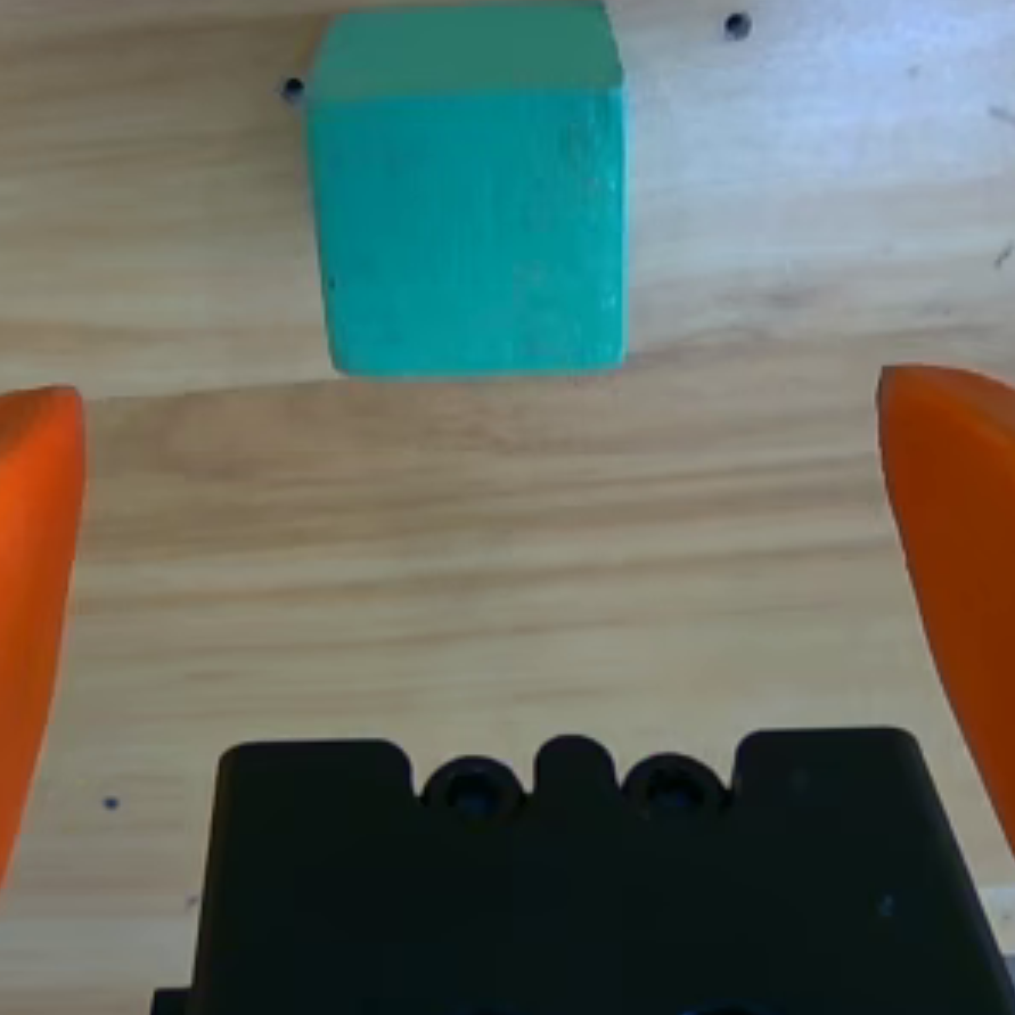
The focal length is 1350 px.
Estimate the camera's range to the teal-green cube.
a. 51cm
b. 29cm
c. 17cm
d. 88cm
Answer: c.
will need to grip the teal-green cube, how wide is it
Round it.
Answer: 4cm
